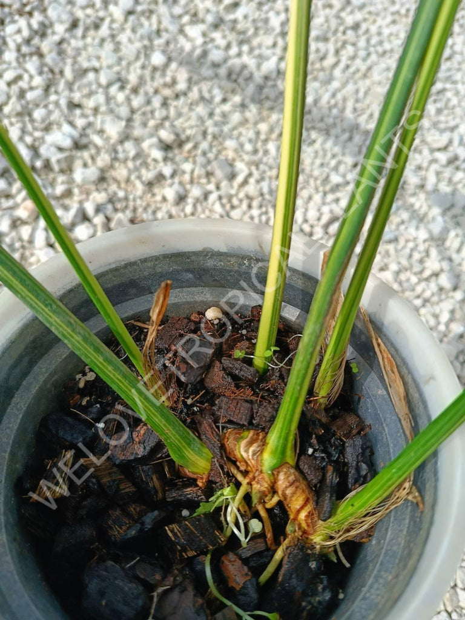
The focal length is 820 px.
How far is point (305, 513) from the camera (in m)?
0.400
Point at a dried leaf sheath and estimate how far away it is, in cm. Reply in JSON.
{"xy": [151, 342], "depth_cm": 38.5}
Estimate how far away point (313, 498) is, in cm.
40.4
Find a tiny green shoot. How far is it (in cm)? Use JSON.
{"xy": [216, 500], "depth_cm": 41.6}
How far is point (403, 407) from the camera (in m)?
0.384
